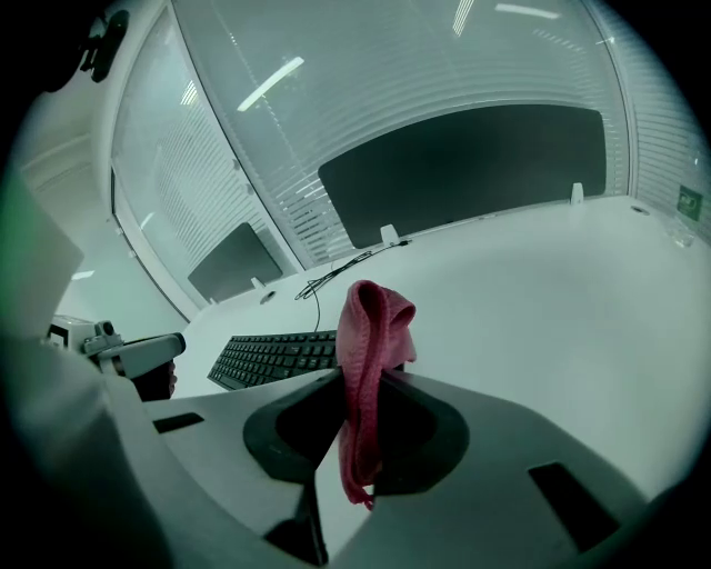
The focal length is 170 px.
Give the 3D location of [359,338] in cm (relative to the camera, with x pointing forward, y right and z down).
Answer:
(10.0, 0.0, 3.2)

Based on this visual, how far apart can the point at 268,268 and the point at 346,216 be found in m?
0.38

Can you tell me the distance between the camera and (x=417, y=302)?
24.3 cm

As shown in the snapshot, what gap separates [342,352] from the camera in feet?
0.34

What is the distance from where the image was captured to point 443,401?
5.9cm

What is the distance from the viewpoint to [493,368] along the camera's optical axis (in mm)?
127

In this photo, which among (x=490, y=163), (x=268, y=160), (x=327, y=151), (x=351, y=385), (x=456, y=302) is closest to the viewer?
(x=351, y=385)

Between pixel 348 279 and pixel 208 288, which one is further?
pixel 208 288

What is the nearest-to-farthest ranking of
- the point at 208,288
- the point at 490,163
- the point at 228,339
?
1. the point at 490,163
2. the point at 228,339
3. the point at 208,288

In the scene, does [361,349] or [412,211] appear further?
[412,211]

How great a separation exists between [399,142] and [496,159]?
0.714 feet

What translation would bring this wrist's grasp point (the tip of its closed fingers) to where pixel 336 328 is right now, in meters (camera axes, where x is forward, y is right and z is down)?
(0.170, -0.032, 0.018)

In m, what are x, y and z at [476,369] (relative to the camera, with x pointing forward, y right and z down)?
(0.136, 0.115, 0.082)

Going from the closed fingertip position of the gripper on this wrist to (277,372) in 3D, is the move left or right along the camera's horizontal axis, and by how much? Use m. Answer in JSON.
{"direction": "left", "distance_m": 0.113}

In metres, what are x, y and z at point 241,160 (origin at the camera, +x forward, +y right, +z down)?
(0.385, -0.364, -0.392)

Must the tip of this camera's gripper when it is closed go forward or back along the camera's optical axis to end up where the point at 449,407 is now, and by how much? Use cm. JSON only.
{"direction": "back", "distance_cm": 5.2}

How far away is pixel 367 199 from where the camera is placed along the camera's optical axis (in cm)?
37.7

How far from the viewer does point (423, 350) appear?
180mm

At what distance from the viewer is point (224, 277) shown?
685 mm

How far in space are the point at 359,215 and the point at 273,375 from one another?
38.6cm

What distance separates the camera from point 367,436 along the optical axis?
0.264 feet

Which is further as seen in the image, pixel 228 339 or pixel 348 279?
pixel 228 339

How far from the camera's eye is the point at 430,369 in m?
0.16

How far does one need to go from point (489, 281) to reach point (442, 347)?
126mm

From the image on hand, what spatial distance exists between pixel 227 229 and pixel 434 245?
2.522 feet

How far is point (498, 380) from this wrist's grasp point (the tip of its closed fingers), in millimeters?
141

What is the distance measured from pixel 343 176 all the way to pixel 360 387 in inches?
16.23
